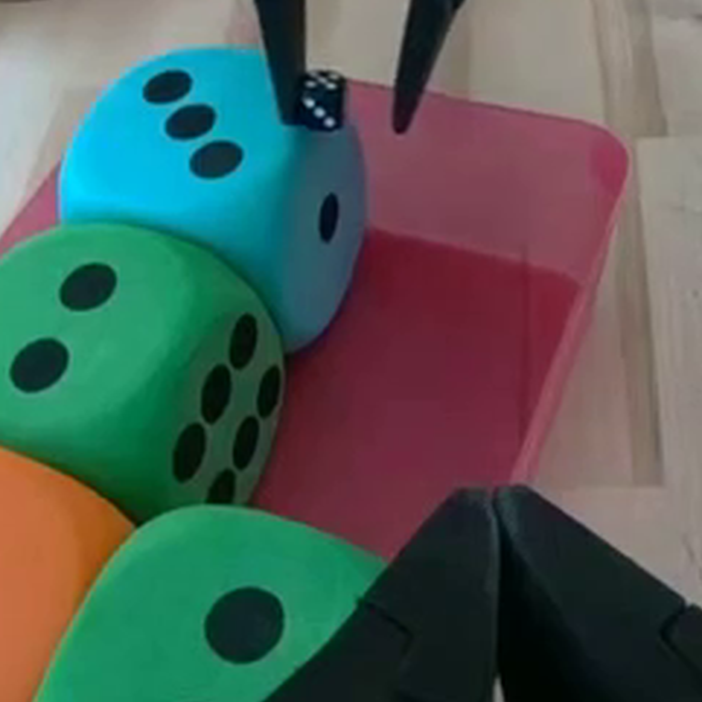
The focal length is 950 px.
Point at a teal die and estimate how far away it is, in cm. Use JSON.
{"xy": [187, 161], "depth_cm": 29.1}
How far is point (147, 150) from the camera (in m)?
0.296
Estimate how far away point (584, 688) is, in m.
0.069
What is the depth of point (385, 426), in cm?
32.3
